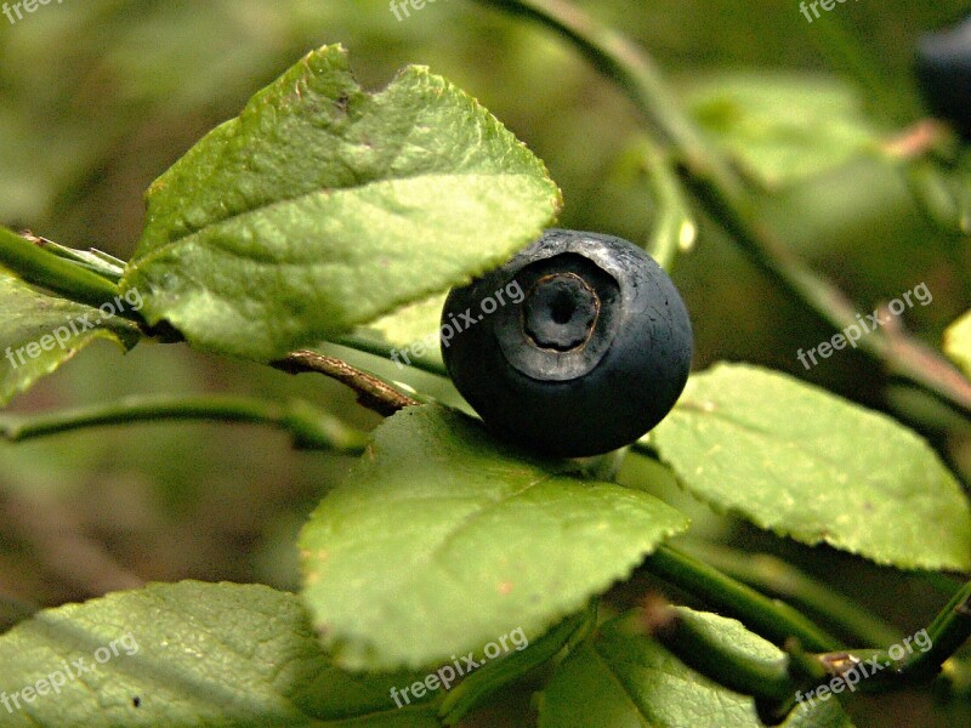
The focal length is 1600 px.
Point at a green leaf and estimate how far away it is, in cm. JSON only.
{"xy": [331, 210], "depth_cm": 4.9}
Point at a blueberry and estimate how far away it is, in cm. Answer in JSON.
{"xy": [571, 343], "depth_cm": 5.2}
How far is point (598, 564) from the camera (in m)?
0.045
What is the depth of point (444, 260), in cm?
4.7
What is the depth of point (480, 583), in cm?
4.4
